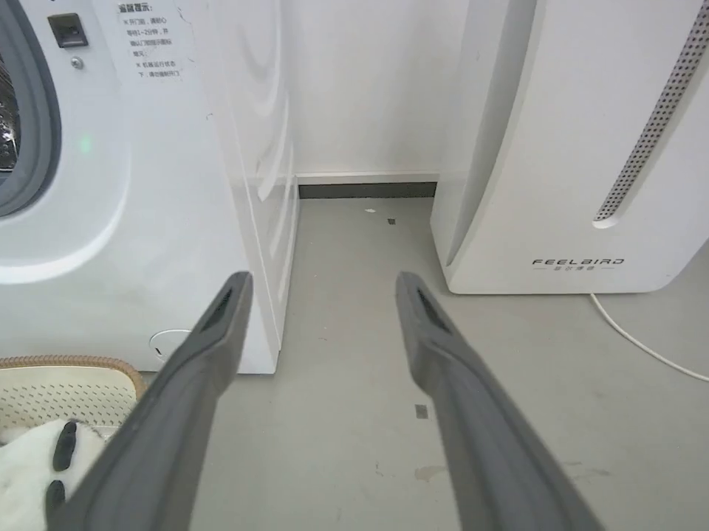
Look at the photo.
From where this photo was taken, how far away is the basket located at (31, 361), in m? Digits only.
0.402
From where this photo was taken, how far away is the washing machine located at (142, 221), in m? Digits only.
0.336
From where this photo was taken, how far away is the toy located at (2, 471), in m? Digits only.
0.333
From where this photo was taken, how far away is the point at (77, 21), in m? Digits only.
0.234
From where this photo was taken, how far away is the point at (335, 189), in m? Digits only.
0.928
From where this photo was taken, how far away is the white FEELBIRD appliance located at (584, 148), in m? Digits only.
0.475
